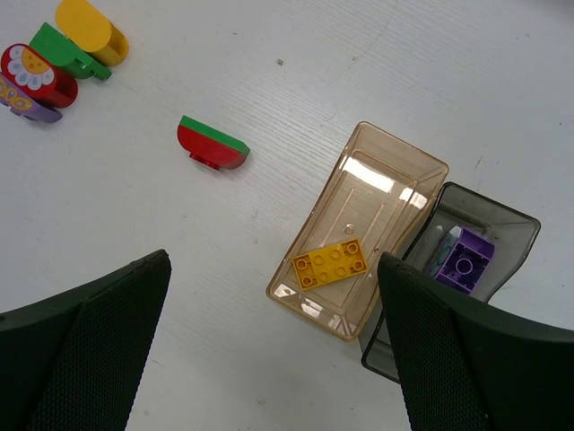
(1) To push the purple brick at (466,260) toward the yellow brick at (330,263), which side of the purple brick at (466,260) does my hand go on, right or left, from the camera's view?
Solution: right
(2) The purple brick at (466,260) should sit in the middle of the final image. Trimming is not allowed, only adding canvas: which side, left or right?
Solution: right
